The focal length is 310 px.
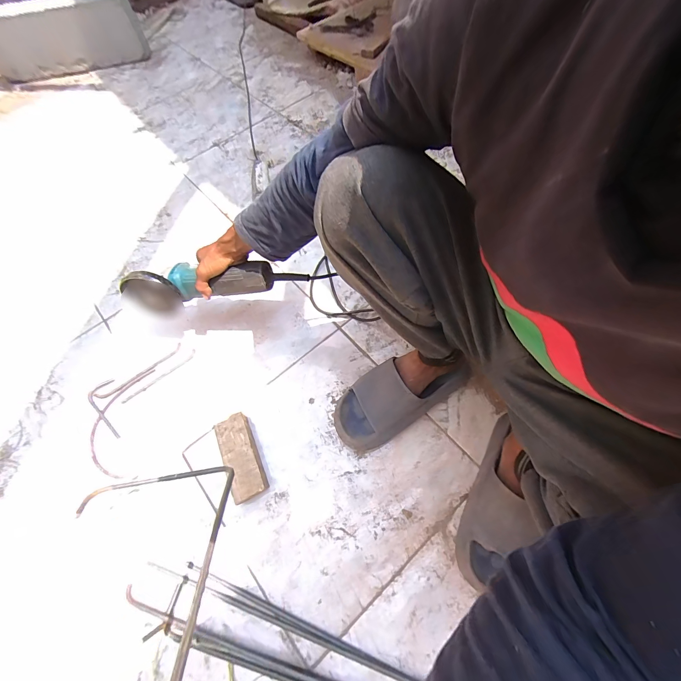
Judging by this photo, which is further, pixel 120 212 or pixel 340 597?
pixel 120 212

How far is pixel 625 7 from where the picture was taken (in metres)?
0.132

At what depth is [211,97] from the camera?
1.198 metres

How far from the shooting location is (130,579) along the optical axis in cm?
50.2

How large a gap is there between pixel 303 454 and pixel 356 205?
1.516ft

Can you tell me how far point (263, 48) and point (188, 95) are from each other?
39.7 cm

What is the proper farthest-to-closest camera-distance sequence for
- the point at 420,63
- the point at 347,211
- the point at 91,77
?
the point at 91,77, the point at 347,211, the point at 420,63

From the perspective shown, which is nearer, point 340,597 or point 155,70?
point 340,597

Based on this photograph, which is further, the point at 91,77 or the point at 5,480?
the point at 91,77

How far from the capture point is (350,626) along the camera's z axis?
0.473m

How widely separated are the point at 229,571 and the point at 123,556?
0.574 feet

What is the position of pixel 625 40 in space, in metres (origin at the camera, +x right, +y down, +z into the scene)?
(0.122, -0.128, 0.134)

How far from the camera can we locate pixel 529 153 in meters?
0.192

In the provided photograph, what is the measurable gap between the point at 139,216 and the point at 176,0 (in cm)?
124.1

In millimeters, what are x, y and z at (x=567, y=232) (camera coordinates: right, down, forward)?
(137, -65, 190)

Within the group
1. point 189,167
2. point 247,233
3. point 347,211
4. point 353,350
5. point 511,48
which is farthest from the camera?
point 189,167

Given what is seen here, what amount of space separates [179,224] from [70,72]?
122.6 centimetres

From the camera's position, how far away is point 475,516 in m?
0.477

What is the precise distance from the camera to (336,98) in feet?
3.609

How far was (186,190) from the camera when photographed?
956mm

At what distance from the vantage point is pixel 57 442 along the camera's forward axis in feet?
2.054

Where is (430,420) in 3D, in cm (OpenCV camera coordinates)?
(17.2, 15.2, 60.1)

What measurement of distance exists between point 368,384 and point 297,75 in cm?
125.0
